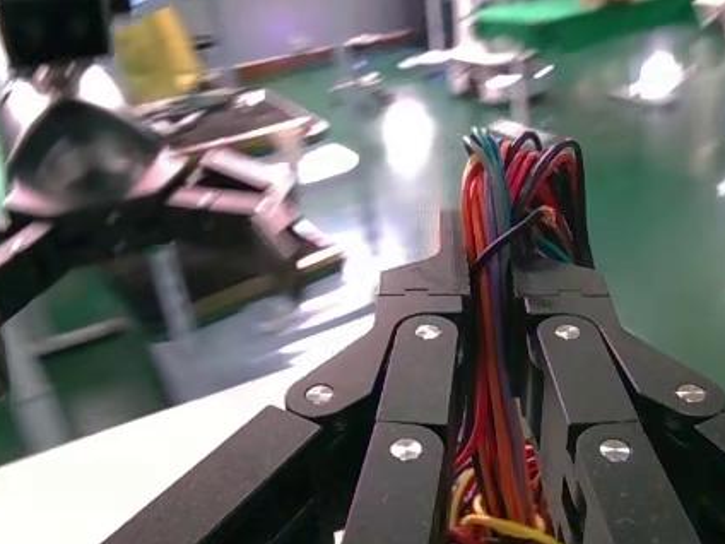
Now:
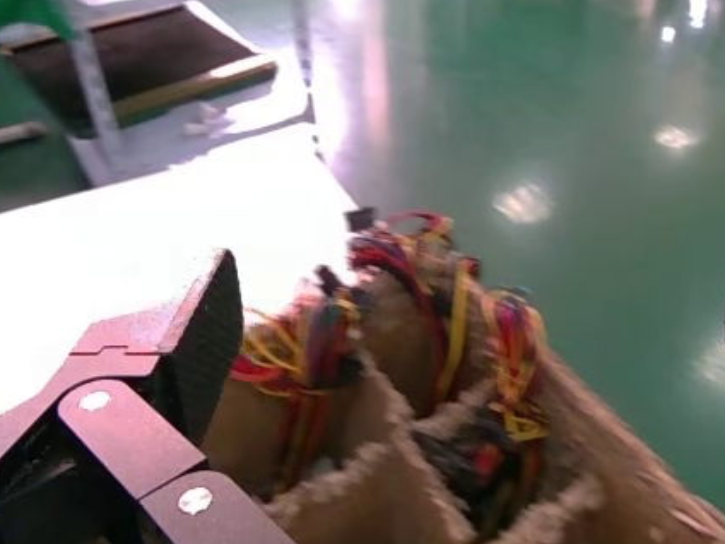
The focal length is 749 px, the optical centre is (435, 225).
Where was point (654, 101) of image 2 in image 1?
[720, 253]
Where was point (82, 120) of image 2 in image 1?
[159, 324]
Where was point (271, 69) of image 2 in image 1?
[338, 260]
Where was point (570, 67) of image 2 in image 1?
[634, 231]
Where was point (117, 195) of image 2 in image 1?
[193, 414]
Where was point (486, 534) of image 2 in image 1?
out of view
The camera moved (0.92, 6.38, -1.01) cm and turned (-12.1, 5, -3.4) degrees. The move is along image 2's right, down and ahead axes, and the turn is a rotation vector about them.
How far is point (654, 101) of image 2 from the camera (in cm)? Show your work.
Same point in image 1: (720, 253)
Lens distortion: small
Without the rotation = (720, 253) rotated by (12.1, -5, 3.4) degrees = (653, 110)
Parallax in y = 110 − 101 = 9 px, too small to triangulate
Estimated depth ≈ 266.1 cm
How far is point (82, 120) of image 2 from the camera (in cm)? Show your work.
Same point in image 1: (159, 324)
Lens distortion: small
Without the rotation = (159, 324) rotated by (12.1, -5, 3.4) degrees = (82, 147)
Parallax in y = 147 − 120 = 27 px
Pixels from centre = 147 − 225 = -78 px
Depth = (focal length × move down − pixels from centre × move ahead) ÷ parallax = (749 × 6.38 − (-78) × (-1.01)) ÷ 27 = (4778.62 − 78.78) ÷ 27 = 4699.84 ÷ 27 = 174.1 cm
